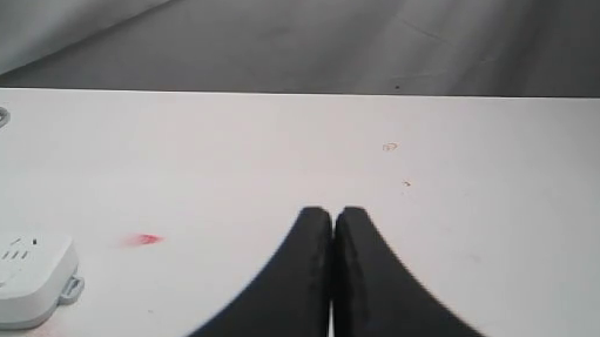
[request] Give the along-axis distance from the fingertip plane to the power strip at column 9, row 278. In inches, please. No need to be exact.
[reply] Still 8 inches.
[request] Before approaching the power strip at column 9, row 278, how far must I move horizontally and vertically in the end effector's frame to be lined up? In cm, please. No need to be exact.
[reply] It's 20 centimetres to the left and 15 centimetres down.
